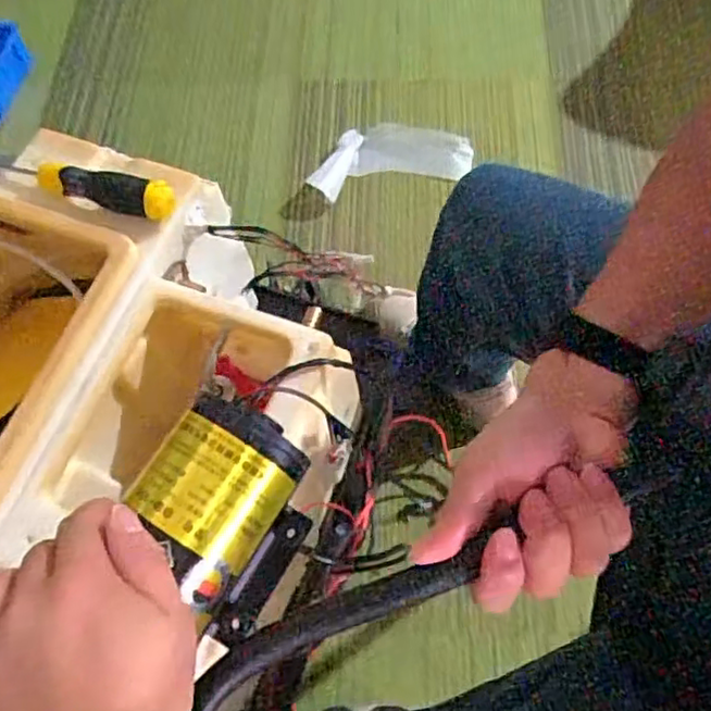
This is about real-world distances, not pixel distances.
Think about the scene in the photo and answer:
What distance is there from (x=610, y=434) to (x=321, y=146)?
1.236m

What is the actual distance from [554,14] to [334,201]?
866mm

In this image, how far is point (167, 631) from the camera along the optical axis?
0.985 ft

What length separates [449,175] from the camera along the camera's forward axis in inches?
48.58

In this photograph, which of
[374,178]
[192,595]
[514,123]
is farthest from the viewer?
[514,123]

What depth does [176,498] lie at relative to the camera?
0.343 metres

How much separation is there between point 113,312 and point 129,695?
250mm

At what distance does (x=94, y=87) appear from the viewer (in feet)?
5.979

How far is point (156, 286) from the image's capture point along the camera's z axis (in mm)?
471

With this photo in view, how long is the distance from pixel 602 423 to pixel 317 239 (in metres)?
0.917

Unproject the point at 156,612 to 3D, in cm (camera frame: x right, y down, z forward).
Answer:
(-8.6, 11.1, 30.2)

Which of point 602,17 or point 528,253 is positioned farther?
point 602,17

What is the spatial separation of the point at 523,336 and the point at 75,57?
159.1cm

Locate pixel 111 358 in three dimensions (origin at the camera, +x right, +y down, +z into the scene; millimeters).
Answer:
(-162, 1, 461)

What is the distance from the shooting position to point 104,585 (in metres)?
0.301

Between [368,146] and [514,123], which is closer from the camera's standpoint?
[368,146]

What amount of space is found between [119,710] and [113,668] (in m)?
0.016

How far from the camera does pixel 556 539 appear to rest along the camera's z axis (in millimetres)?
335

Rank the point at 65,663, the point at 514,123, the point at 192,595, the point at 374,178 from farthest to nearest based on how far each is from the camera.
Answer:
the point at 514,123 > the point at 374,178 > the point at 192,595 > the point at 65,663

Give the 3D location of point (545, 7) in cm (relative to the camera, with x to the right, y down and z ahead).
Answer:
(46.8, -85.8, 163.3)

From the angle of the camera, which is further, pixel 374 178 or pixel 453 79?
pixel 453 79

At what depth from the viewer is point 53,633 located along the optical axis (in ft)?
0.945

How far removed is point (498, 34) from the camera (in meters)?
1.690
